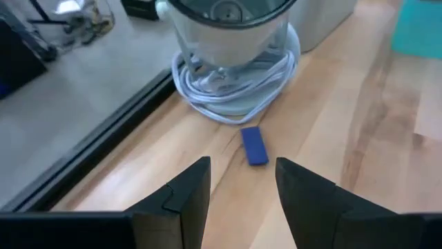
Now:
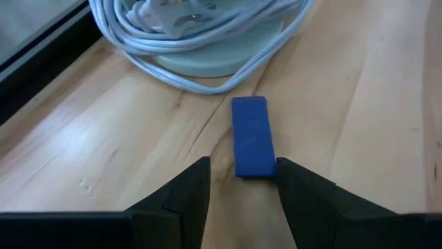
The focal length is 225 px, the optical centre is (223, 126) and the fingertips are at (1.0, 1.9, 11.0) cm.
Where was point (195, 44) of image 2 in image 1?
[227, 99]
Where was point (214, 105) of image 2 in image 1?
[236, 130]
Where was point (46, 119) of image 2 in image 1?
[148, 135]
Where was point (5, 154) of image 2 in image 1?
[129, 152]
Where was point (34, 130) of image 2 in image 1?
[142, 140]
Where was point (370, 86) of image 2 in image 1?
[322, 122]
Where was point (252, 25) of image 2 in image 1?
[258, 89]
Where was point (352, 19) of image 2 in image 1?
[319, 84]
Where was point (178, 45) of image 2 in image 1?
[218, 99]
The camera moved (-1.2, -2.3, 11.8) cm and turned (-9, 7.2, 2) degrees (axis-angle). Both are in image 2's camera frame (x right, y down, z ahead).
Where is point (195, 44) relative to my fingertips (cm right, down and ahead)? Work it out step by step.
Match in image 1: (227, 99)
Lens distortion: small
Without the rotation = (227, 99) rotated by (9, -7.2, -2) degrees = (197, 62)
Parallax in y = 62 - 44 = 18 px
Pixels from centre = 62 - 126 = -64 px
Depth = (focal length * move down - pixels from centre * move ahead) / parallax = (225 * (-2.3) - (-64) * 11.8) / 18 = (-517.5 - (-755.2)) / 18 = 237.7 / 18 = 13.2 cm
Right of the camera = (x - centre x) * depth / focal length = (195 - 223) * 13.2 / 225 = -1.6 cm
Down from the camera = (y - centre y) * depth / focal length = (44 - 126) * 13.2 / 225 = -4.8 cm
Offset = (right, down, depth) - fingertips = (-1.6, -4.8, 13.2) - (1.0, 1.9, 11.0) = (-2.6, -6.7, 2.2) cm
Between the fingers? no
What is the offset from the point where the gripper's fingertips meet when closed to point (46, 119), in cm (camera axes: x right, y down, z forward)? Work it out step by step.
Match in image 1: (148, 135)
Lens distortion: small
Without the rotation = (148, 135) rotated by (9, -7.2, -2) degrees = (114, 102)
Parallax in x = 114 - 46 = 68 px
Pixels from centre = 114 - 223 = -109 px
Depth = (focal length * move right - pixels from centre * move ahead) / parallax = (225 * (-1.2) - (-109) * 11.8) / 68 = (-270 - (-1286.2)) / 68 = 1016.2 / 68 = 14.9 cm
Right of the camera ~ -11.9 cm
Down from the camera ~ -0.5 cm
Offset = (right, down, depth) - fingertips = (-11.9, -0.5, 14.9) - (1.0, 1.9, 11.0) = (-12.9, -2.4, 3.9) cm
Between the fingers? no
